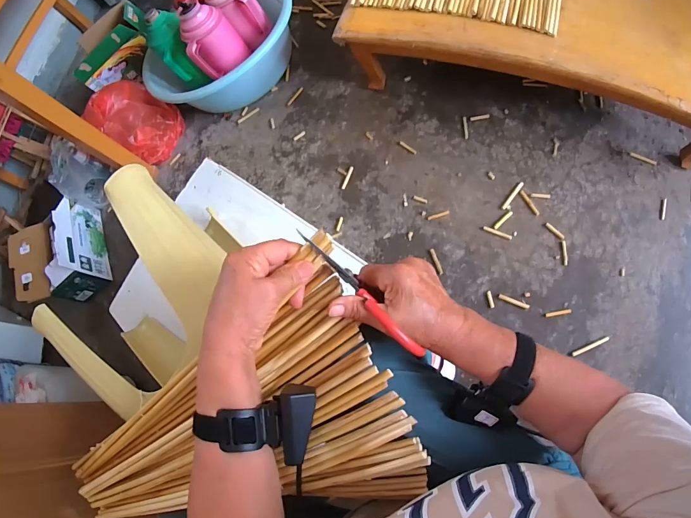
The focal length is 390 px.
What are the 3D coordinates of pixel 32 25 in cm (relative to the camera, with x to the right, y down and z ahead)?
(-69.6, -51.3, 54.2)

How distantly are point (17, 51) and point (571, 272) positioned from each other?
131.2cm

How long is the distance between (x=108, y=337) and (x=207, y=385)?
3.124 feet

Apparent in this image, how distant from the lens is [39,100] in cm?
61.1

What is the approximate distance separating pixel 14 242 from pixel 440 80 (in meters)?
1.363

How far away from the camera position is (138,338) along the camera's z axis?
2.156 ft

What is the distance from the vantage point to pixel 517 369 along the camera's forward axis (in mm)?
317

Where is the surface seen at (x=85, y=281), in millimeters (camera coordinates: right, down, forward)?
(-752, 77, 960)

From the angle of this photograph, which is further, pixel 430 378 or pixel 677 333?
pixel 677 333

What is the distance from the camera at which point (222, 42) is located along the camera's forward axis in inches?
33.09

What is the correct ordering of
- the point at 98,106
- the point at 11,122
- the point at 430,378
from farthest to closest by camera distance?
the point at 11,122
the point at 98,106
the point at 430,378

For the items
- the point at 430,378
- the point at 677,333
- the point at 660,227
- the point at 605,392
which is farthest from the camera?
the point at 660,227

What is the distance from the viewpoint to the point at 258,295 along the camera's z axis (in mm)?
295

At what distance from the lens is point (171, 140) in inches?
40.95

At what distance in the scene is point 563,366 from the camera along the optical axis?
0.314 metres

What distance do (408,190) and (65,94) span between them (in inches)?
70.48

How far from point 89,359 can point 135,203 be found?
212 millimetres

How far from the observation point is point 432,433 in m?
0.333

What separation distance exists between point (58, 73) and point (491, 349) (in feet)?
6.924

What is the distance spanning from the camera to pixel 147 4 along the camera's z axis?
1.376 m

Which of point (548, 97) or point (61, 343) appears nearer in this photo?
point (61, 343)

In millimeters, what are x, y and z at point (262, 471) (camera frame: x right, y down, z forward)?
(-66, 176, 284)

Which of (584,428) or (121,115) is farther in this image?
(121,115)
